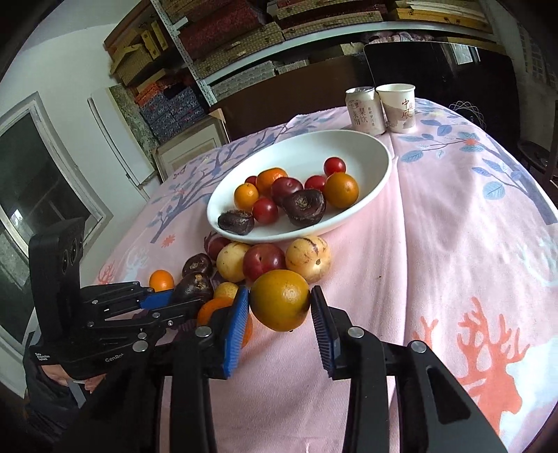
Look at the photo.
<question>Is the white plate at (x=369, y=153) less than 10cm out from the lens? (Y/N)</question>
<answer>N</answer>
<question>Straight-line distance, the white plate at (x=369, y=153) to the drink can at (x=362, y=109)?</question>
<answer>approx. 112mm</answer>
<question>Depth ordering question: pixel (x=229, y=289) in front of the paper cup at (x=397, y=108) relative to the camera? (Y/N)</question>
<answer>Y</answer>
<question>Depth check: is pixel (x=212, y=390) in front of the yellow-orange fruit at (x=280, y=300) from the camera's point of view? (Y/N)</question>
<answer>N</answer>
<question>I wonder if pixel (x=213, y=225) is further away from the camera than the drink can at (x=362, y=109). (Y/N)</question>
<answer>N</answer>
